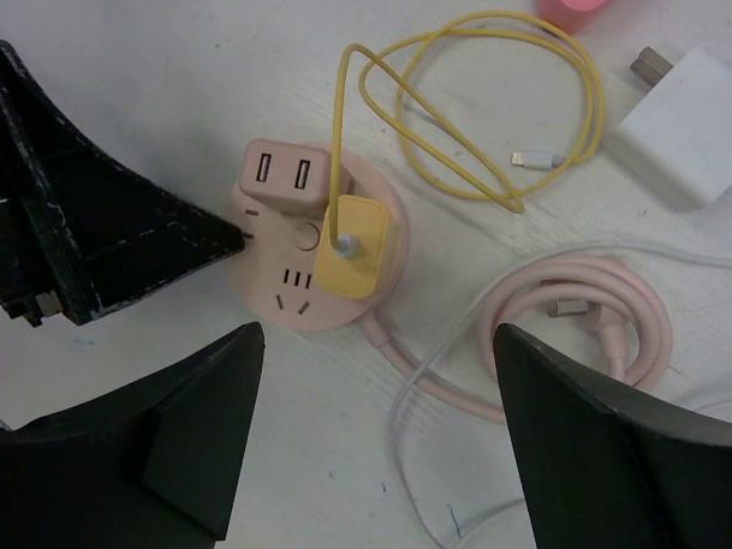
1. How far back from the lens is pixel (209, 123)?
I'd say 11.5 inches.
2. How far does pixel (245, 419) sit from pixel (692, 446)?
About 4.2 inches apart.
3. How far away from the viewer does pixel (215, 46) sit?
Its depth is about 11.5 inches.
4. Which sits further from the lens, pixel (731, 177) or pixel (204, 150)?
That's pixel (204, 150).
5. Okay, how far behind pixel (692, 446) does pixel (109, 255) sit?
Approximately 5.6 inches.
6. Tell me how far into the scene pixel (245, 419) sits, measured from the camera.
5.2 inches or so.
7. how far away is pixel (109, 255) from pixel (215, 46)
Close to 6.4 inches.
